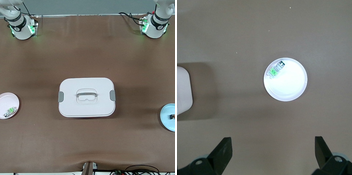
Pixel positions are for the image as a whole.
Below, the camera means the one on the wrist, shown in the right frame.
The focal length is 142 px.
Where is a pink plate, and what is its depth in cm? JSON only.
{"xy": [291, 89], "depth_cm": 61.5}
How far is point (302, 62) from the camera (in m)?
0.605
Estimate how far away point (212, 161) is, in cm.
11.2
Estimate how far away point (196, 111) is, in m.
0.640
